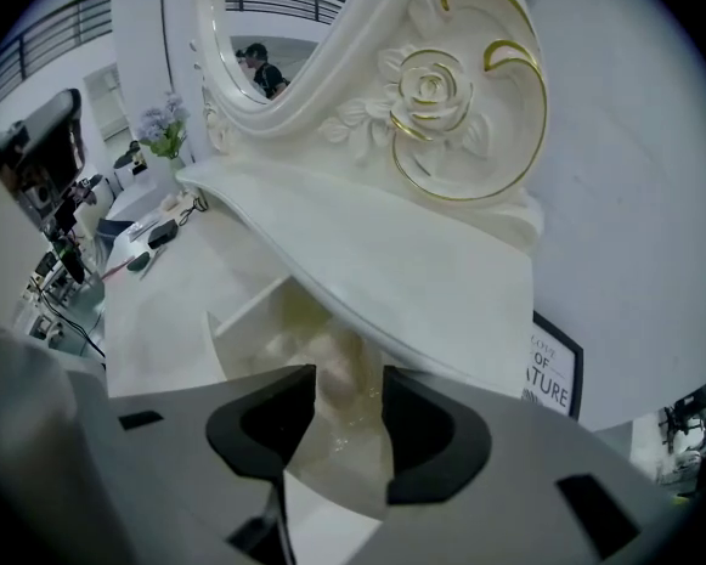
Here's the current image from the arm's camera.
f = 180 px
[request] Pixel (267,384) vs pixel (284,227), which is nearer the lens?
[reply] Pixel (267,384) is closer.
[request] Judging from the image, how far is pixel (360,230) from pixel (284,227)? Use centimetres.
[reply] 6.3 centimeters
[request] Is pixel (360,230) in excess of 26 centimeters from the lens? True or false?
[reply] False.
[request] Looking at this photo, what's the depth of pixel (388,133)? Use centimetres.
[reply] Roughly 13.5 centimeters.
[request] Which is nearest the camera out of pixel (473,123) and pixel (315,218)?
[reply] Pixel (473,123) is closer.
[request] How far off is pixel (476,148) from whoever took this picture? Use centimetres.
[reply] It's roughly 10.2 centimeters from the lens.
